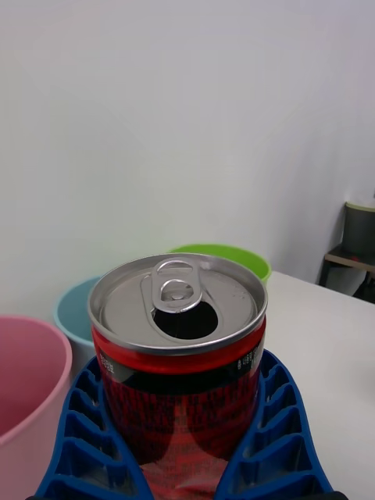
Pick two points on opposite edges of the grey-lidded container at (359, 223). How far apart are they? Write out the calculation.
Real size ~ 25.2 cm
Opposite edges: (358, 202), (358, 254)
Apparent size = 254 - 202 = 52 px
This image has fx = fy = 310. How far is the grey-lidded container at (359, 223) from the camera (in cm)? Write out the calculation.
Depth = focal length * real size / apparent size = 310 * 25.2 / 52 = 150.2 cm
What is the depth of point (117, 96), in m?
0.435
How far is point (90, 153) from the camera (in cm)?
42.8
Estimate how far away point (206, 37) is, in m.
0.528
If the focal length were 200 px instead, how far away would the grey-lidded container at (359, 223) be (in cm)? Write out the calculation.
Depth = focal length * real size / apparent size = 200 * 25.2 / 52 = 96.9 cm
